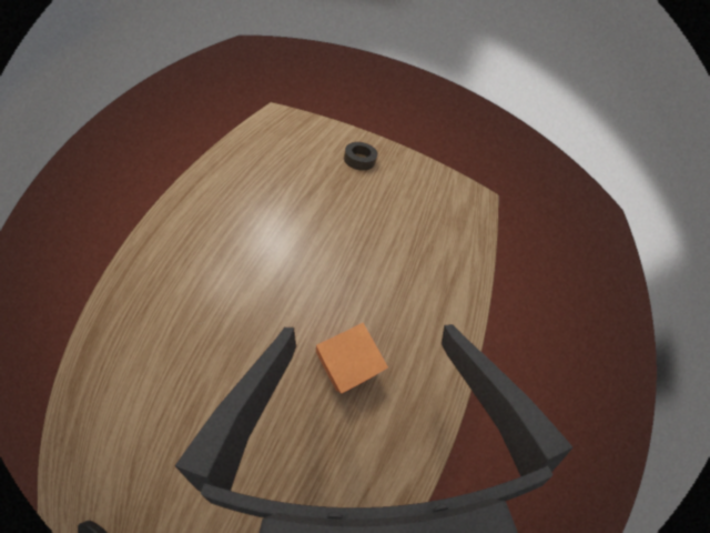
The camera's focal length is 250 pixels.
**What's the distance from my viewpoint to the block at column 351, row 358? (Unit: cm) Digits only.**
20.9

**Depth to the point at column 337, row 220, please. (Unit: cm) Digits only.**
32.9

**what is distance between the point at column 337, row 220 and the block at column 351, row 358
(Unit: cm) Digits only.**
18.6

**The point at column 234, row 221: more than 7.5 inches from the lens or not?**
Yes.

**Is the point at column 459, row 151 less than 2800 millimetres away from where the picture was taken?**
Yes.

